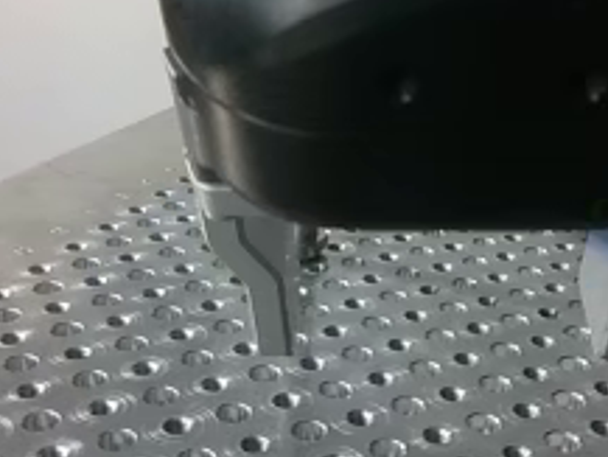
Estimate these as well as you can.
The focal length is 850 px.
Operator: need distance the surface at (46, 382) to the surface at (116, 124)
(Unit: cm) No need to be exact. Don't use digits.
Robot: one hundred twenty-seven centimetres
Operator: which is nearer, the surface at (65, 368) or the surface at (116, 124)
Robot: the surface at (65, 368)
Operator: What's the camera's distance to the surface at (463, 304)? (Unit: cm) No need to be exact. Don't use digits.
Robot: twenty-seven centimetres
Operator: Find the depth of the surface at (46, 382). (Unit: cm) No need to be exact. Don't use digits.
Robot: twenty-two centimetres
